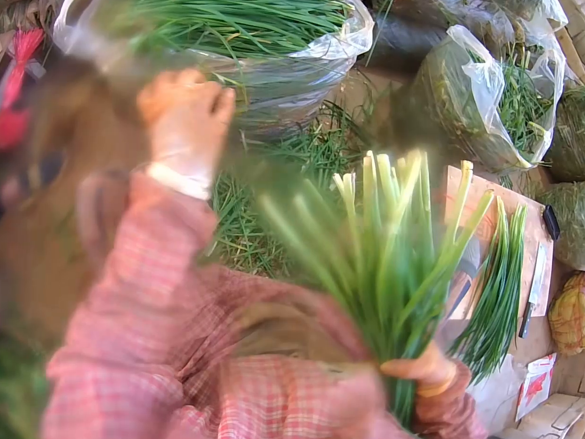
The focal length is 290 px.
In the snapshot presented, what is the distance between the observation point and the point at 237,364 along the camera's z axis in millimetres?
283

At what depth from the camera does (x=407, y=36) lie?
0.793 metres

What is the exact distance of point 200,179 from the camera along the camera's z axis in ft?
0.781

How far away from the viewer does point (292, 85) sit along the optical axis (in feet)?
1.951

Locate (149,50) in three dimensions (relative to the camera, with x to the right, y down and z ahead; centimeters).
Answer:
(-26.1, -30.9, 41.8)

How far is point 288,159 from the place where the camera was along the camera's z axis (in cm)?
77.1

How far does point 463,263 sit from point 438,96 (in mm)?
436

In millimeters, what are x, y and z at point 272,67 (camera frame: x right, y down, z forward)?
(-37, -296, 512)

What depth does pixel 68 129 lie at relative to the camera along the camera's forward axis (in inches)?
26.51

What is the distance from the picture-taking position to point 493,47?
2.515ft

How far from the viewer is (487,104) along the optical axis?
0.480 meters

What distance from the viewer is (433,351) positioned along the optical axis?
296 mm

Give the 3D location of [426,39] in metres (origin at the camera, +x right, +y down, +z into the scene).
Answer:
(0.468, -0.612, 0.781)
